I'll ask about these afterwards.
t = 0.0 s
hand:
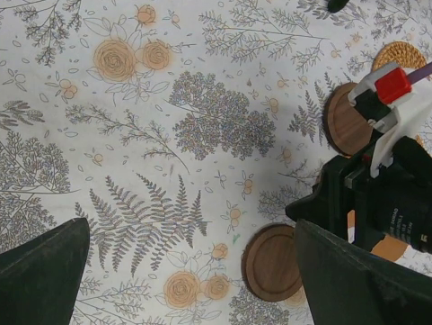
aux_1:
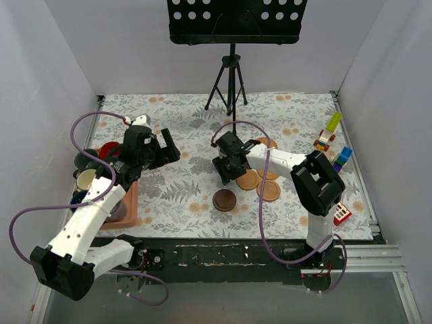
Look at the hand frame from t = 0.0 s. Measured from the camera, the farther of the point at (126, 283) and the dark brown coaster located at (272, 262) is the dark brown coaster located at (272, 262).
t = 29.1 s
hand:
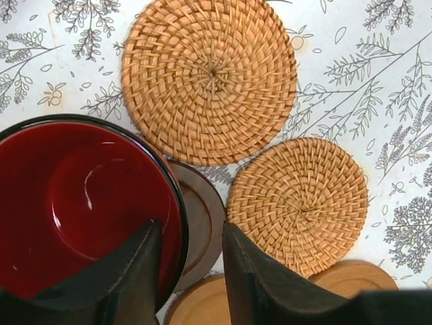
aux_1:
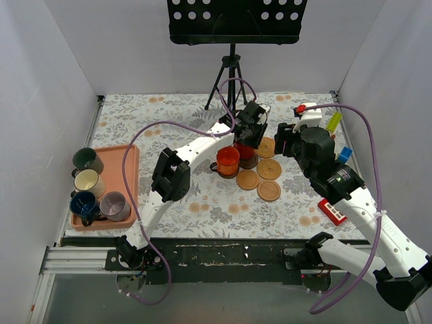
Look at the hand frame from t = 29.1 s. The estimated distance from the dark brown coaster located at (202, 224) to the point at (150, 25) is 123mm.
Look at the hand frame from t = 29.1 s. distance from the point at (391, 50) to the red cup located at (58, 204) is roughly 227mm
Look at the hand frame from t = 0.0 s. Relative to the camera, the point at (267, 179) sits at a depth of 404mm.
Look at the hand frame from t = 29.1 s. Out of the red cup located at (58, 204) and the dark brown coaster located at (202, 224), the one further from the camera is the dark brown coaster.
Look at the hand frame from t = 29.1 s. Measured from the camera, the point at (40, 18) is 194mm away.
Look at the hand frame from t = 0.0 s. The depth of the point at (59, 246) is 114mm.
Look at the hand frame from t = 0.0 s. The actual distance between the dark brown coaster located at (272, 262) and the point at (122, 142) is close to 213mm.
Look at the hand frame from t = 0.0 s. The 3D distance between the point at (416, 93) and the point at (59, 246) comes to 251mm.
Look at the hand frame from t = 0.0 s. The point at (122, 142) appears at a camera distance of 335mm.
